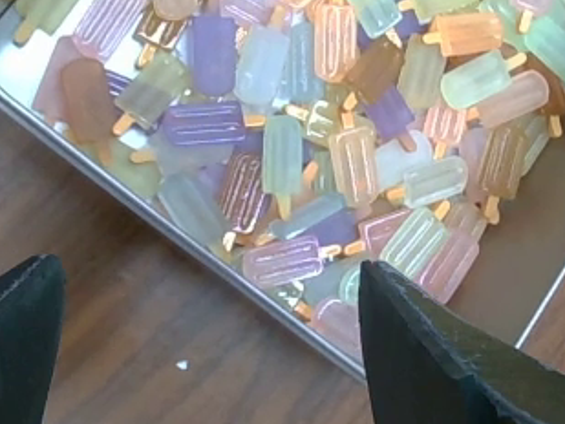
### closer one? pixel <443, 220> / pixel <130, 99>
pixel <130, 99>

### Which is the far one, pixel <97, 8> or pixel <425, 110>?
pixel <425, 110>

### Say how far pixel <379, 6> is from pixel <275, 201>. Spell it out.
three inches

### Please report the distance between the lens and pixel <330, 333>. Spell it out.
ten inches

